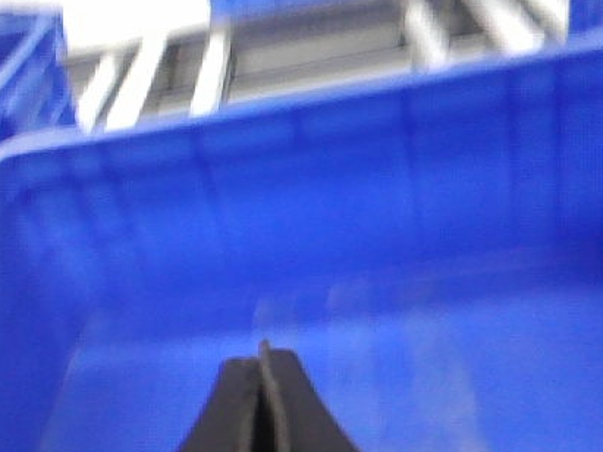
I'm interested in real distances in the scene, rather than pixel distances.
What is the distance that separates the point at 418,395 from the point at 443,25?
78.2cm

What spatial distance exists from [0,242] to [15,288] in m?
0.03

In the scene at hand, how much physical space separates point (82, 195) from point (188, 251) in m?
0.09

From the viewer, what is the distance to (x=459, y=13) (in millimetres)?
1104

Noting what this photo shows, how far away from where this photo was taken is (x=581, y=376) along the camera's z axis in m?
0.45

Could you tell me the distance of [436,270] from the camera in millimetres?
546

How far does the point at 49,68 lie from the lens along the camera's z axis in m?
0.72

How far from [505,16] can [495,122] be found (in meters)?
0.51

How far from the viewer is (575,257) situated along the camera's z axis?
535 mm

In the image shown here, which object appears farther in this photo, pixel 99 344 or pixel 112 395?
pixel 99 344

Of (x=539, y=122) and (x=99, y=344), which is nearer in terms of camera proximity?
(x=539, y=122)

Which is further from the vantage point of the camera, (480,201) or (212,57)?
(212,57)

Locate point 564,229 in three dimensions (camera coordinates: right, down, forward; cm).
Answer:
(18.4, 0.2, 52.9)

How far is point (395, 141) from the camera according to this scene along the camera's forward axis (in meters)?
0.48

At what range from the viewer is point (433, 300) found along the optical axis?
52.2 cm

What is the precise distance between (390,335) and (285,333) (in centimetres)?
7.4

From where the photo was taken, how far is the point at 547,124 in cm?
48.1

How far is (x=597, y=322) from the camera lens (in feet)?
1.58

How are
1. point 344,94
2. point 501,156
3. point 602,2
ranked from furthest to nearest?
point 602,2
point 501,156
point 344,94

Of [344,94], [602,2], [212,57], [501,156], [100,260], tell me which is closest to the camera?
[344,94]

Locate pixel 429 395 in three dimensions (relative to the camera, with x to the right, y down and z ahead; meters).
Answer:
(0.078, 0.104, 0.454)

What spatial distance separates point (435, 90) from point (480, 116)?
36 mm

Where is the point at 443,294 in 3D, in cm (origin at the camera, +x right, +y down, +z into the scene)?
(10.1, 4.8, 52.6)
